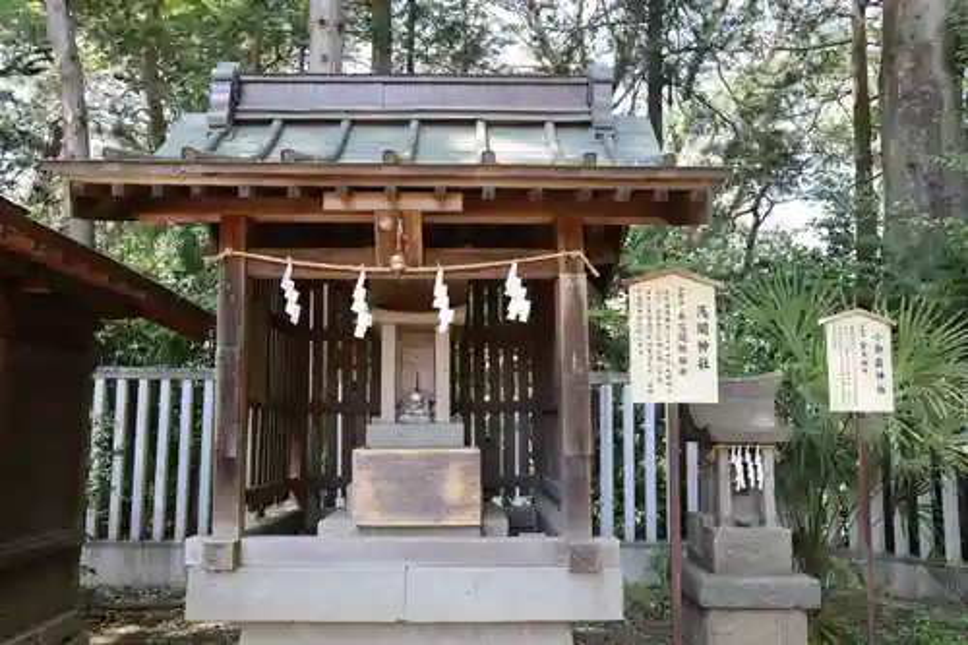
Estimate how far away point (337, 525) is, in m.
4.496
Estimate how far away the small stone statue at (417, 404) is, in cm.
494.5
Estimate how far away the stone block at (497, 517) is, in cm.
463.7
